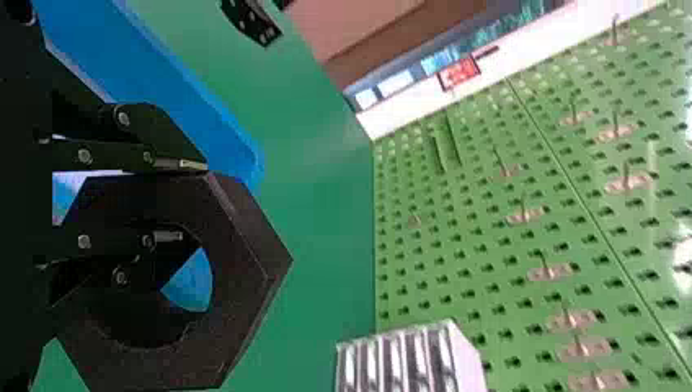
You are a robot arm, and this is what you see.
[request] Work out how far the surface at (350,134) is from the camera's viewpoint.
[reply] 117.0 cm
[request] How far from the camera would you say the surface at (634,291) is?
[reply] 58.2 cm
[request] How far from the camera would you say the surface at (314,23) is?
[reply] 224.8 cm
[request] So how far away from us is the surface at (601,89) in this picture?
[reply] 89.9 cm
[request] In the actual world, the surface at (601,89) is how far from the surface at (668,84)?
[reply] 12.9 cm
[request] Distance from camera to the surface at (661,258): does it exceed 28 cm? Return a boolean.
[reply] true
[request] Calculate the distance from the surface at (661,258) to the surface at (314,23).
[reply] 219.2 cm
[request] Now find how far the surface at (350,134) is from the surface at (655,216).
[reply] 80.7 cm
